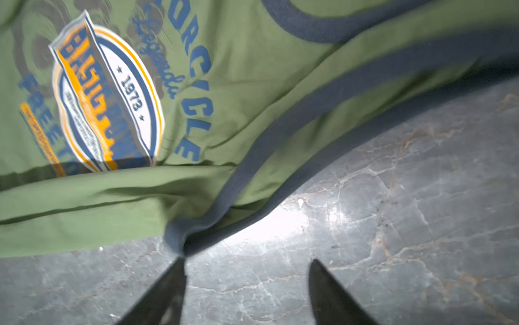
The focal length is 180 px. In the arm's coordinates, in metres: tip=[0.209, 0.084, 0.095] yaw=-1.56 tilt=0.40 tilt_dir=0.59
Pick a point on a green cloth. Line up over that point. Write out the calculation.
Green cloth: pixel (83, 209)
Spot straight below the gripper: (266, 207)
Offset right in the image ≈ -0.204 m
Offset up in the image ≈ -0.013 m
Image right, in the arm's axes = (cos(yaw), sin(yaw)) = (cos(-1.56), sin(-1.56)) = (0.011, -1.000)
Image up, in the arm's axes = (-sin(yaw), cos(yaw)) = (1.000, 0.011)
Move = offset right × image right + offset up × image up = -0.204 × (0.011, -1.000) + (-0.013) × (1.000, 0.011) = (-0.015, 0.204) m
Goal = tip + move = (0.209, 0.084) + (-0.015, 0.204) = (0.194, 0.288) m
Distance to move = √((-0.015)² + 0.204²) = 0.205 m
Lined up before the move (within 0.02 m)? 0.205 ≥ 0.02, so no
